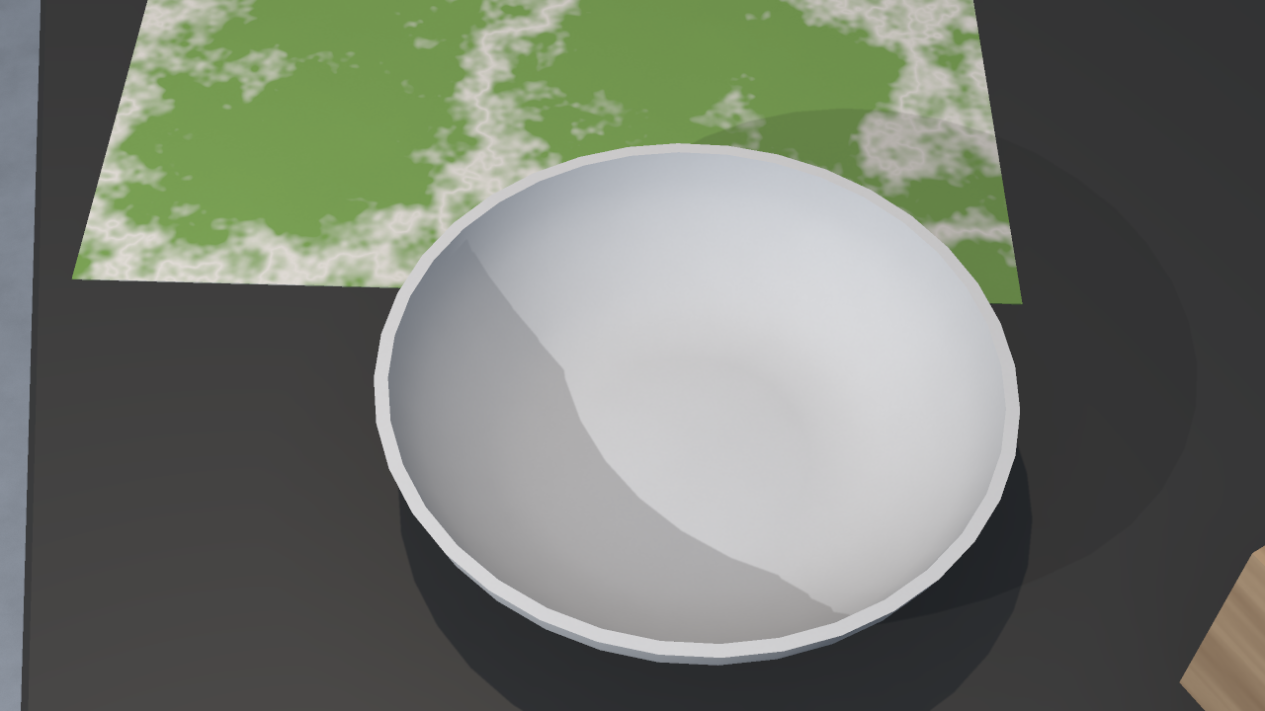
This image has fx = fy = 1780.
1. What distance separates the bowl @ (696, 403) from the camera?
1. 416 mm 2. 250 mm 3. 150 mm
1
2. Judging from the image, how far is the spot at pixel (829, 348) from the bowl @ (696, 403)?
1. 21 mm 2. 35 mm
2
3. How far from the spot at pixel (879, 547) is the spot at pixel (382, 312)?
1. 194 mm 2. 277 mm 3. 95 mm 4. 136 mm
4
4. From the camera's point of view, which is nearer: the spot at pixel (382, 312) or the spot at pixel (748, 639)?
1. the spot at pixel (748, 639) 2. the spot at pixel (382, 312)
1
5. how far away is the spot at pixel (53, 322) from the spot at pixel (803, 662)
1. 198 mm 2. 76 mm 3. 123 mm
1
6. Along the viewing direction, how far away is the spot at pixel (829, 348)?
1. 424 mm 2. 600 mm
1
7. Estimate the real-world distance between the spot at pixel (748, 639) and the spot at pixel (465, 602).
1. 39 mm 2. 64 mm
2
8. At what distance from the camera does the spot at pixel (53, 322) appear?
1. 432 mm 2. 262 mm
1
